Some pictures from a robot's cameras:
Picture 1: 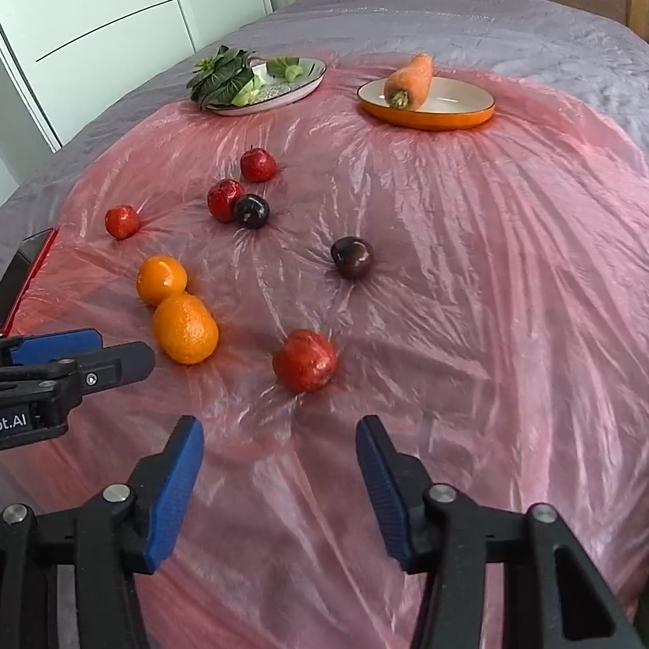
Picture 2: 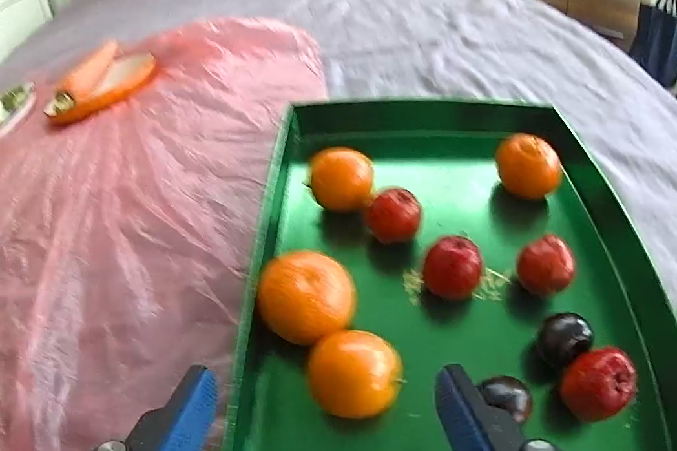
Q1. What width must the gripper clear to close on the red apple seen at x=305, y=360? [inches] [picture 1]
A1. My estimate is 1.2in.

